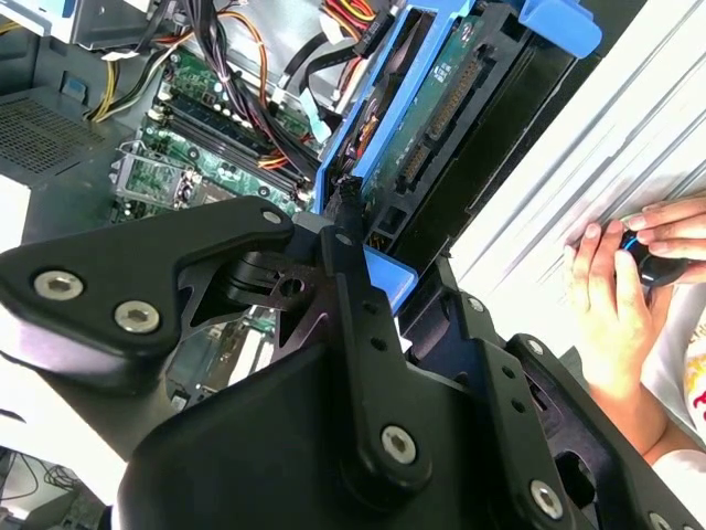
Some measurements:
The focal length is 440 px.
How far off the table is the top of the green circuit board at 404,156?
29.7 centimetres
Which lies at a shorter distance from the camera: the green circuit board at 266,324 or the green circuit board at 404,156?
the green circuit board at 404,156
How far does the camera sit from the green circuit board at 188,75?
38.2 centimetres
